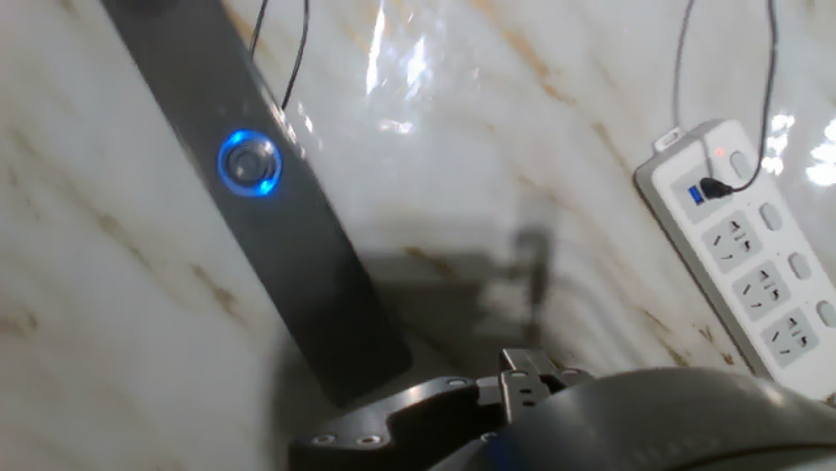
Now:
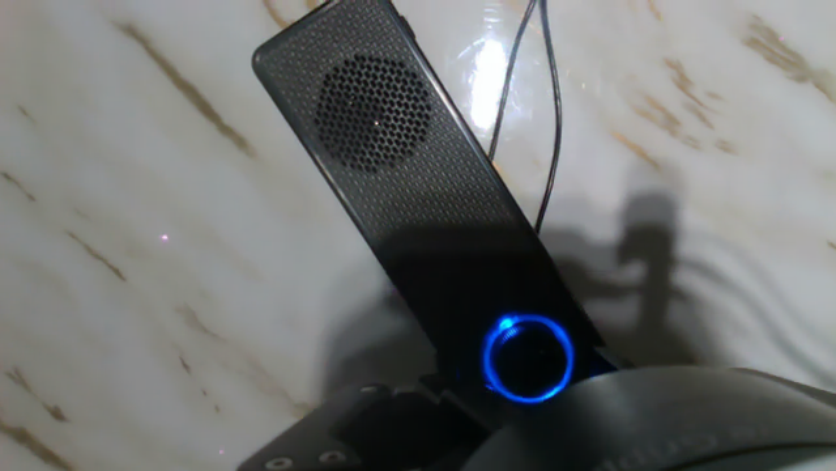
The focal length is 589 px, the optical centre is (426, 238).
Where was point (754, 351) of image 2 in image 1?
[433, 197]
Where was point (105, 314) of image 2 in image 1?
out of view
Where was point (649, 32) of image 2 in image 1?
out of view
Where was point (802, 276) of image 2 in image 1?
[466, 147]
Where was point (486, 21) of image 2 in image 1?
out of view
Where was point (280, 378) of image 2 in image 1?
[86, 196]
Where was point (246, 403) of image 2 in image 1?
[59, 214]
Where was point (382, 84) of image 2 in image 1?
out of view
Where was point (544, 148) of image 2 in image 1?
[293, 38]
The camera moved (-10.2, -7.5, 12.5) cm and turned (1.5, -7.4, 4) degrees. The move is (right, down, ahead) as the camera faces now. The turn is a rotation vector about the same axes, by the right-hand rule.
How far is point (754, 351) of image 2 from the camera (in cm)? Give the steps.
In image 1: (433, 197)
Lens distortion: small
Without the rotation = (433, 197) rotated by (-1.5, 7.4, -4) degrees = (507, 209)
Disparity in x = 507 − 754 = -247 px
Pixels from centre = 507 − 426 = 81 px
Depth = (focal length × move right − pixels from centre × move ahead) / disparity = (589 × (-10.2) − 81 × 12.5) / (-247) = (-6007.8 − 1012.5) / (-247) = -7020.3 / (-247) = 28.4 cm
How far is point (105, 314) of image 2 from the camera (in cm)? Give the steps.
In image 1: out of view, so can't triangulate
Depth ≈ 30.5 cm
